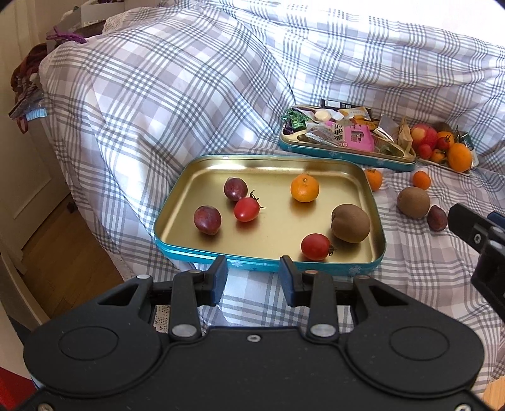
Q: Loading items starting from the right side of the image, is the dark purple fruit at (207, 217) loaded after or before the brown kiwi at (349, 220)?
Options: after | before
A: after
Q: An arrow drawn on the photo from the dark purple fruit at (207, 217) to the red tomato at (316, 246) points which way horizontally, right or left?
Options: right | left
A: right
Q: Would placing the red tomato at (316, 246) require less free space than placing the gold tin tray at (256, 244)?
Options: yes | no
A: yes
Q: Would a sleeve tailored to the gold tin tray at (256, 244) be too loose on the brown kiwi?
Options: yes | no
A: yes
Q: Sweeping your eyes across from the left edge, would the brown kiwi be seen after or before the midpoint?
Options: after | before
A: after
